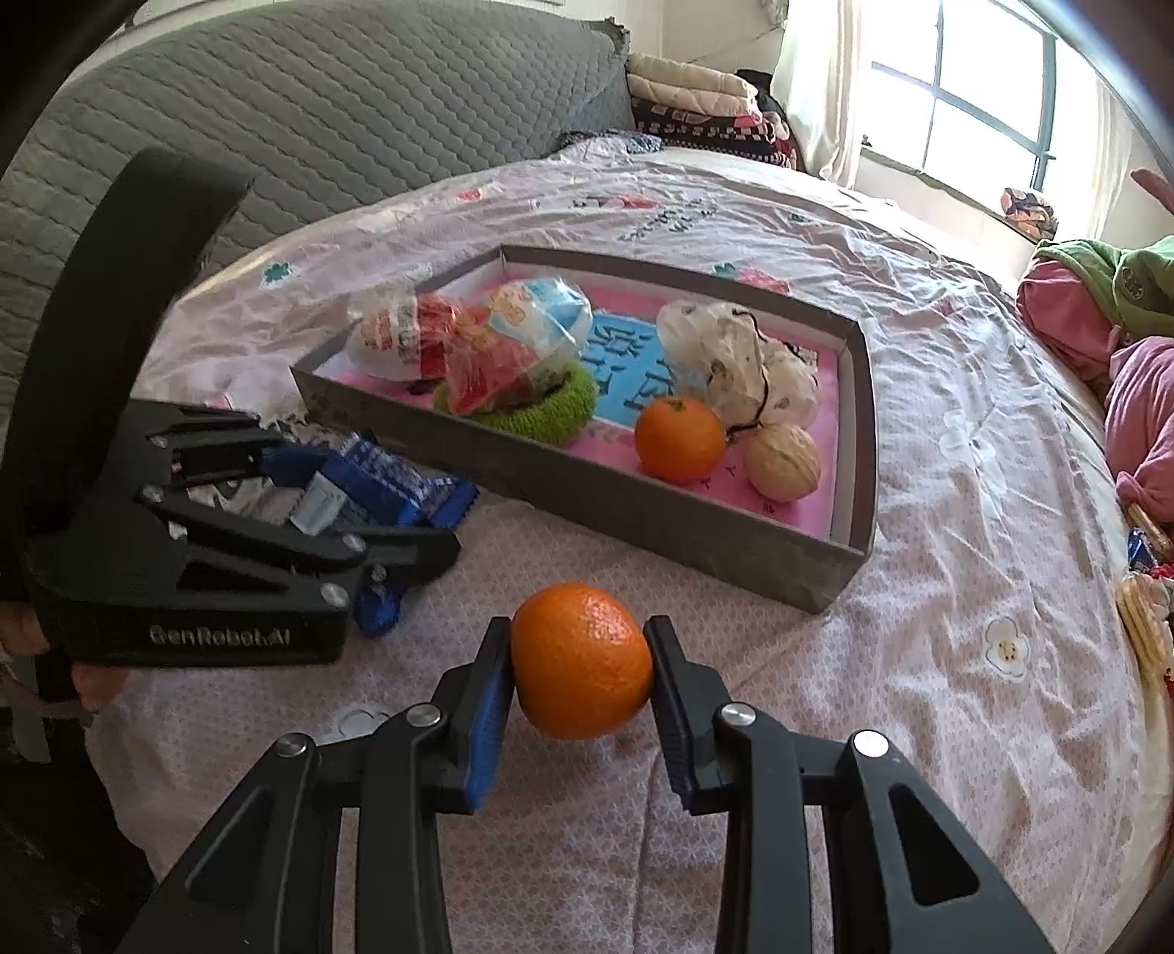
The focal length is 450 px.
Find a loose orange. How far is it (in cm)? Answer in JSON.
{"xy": [582, 670], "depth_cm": 9.3}
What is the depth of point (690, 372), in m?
0.202
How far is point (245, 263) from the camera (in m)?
0.462
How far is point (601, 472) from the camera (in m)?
0.158
